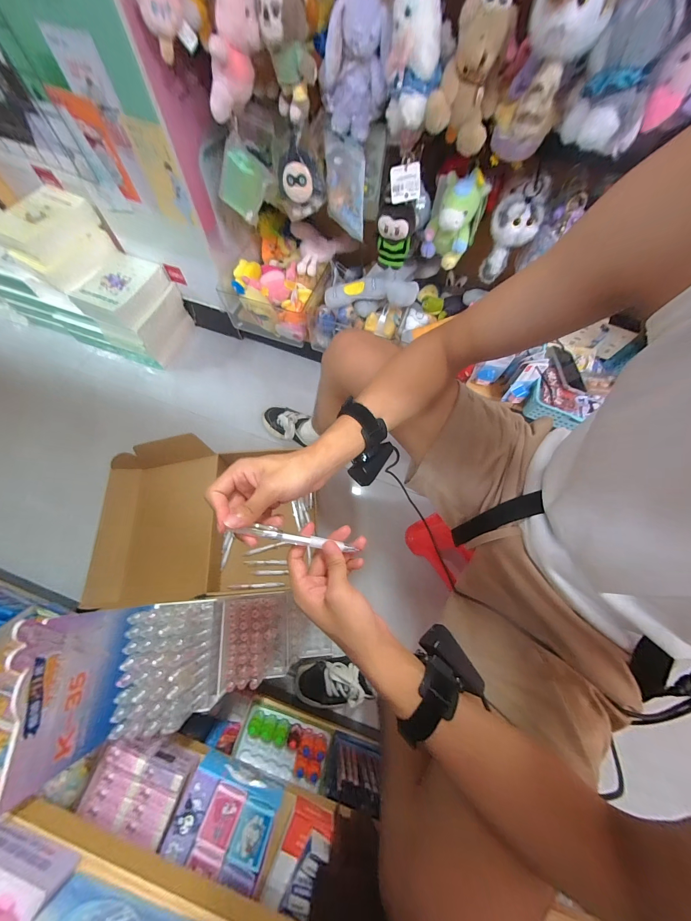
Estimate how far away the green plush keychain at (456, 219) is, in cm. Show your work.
Edges: (476, 168), (445, 271)
Actual span across the view ≈ 22.7 cm
Span in the image = sqrt((476 - 445)^2 + (271 - 168)^2) = 108 px
Focal length ≈ 300 px
Distance from the camera = focal length * actual span / span in the image = 300 * 22.7 / 108 = 63.1 cm
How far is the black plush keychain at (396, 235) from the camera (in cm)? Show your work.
Edges: (398, 204), (394, 270)
Actual span across the view ≈ 14.7 cm
Span in the image = sqrt((398 - 394)^2 + (270 - 204)^2) = 66 px
Distance from the camera = focal length * actual span / span in the image = 300 * 14.7 / 66 = 66.8 cm
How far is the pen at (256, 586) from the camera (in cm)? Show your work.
Edges: (227, 588), (285, 585)
Actual span across the view ≈ 14.6 cm
Span in the image = sqrt((285 - 227)^2 + (588 - 585)^2) = 58 px
Distance from the camera = focal length * actual span / span in the image = 300 * 14.6 / 58 = 75.5 cm
